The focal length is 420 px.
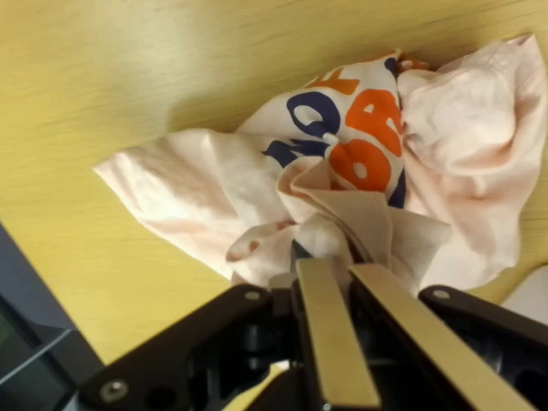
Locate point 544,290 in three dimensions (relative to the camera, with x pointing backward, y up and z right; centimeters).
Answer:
(-28.5, -5.5, 17.4)

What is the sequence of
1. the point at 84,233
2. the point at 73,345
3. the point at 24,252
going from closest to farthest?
the point at 84,233, the point at 24,252, the point at 73,345

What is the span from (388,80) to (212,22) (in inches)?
4.80

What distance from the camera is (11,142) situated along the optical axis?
396mm

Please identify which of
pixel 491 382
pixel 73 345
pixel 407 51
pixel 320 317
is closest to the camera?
pixel 491 382

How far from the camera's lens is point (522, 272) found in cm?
30.0

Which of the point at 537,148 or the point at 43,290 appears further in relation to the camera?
the point at 43,290

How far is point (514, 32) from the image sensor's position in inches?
8.70

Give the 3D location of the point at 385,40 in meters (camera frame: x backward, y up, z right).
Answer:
(-0.241, 0.093, 0.062)

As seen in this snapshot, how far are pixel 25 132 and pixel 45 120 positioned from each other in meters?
0.035

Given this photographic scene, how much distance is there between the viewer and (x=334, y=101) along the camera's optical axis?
21.0cm

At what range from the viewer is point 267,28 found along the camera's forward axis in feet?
0.842

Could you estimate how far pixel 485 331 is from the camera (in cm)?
10.5

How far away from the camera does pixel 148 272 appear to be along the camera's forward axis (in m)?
0.448

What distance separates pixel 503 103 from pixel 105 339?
0.565 metres

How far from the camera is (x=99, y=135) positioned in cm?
35.3

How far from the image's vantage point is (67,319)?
1038 millimetres

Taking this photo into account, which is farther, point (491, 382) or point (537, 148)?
point (537, 148)

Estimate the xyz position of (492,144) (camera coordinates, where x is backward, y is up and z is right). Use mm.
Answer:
(-217, 30, 108)

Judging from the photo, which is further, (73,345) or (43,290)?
(73,345)

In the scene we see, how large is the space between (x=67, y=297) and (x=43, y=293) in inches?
21.73

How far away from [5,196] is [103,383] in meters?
0.463

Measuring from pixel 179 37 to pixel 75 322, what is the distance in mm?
469
